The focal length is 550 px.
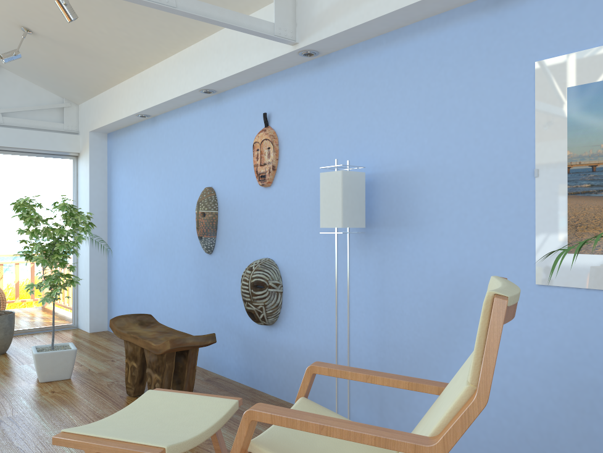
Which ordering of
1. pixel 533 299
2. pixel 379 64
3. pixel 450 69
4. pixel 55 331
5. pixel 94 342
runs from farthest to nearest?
pixel 55 331 → pixel 94 342 → pixel 379 64 → pixel 450 69 → pixel 533 299

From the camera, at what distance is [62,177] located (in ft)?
20.5

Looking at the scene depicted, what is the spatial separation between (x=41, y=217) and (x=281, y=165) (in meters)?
1.84

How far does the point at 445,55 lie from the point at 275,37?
3.24ft

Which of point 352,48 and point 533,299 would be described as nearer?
point 533,299

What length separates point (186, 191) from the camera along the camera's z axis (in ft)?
15.4

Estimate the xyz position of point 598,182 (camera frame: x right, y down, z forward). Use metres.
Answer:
(1.15, -0.17, 2.11)

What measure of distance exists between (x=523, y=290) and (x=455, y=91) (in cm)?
99

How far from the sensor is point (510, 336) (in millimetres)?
2396

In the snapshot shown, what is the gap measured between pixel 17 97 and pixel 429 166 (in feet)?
16.4

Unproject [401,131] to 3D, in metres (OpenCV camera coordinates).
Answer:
(0.53, -0.50, 2.87)

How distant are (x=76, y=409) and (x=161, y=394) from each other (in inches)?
55.7

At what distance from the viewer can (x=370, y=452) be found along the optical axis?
6.44 feet

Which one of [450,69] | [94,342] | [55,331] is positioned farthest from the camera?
[55,331]

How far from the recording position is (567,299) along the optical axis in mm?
2207

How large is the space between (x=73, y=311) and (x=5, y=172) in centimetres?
169

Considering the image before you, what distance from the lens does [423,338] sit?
2.76 metres

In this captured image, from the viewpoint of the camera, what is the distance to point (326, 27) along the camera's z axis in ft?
9.92

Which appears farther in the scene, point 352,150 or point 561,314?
point 352,150

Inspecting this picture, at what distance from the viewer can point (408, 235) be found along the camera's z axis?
9.31ft

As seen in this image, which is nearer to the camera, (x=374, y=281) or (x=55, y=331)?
(x=374, y=281)

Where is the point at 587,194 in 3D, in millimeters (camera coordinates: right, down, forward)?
(1122, -126, 2136)

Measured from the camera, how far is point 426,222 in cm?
275
